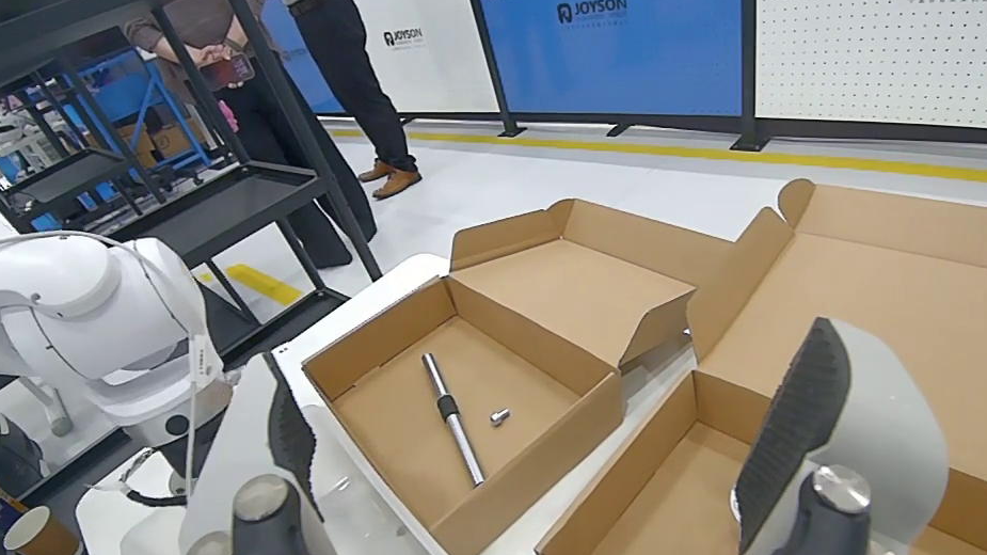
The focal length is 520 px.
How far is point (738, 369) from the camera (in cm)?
42.7
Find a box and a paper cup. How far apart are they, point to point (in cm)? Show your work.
Box: pixel (495, 359), depth ≈ 60.3 cm
Paper cup: pixel (41, 538), depth ≈ 66.1 cm
Gap across the image ≈ 66.6 cm
Depth gap = 66.1 - 60.3 = 5.8 cm
Total distance = √(gap across the image² + depth gap²) = √(66.6² + 5.8²) = 66.9 cm
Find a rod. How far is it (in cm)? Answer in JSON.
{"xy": [448, 409], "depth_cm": 54.3}
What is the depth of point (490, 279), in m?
0.686
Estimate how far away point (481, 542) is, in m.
0.432
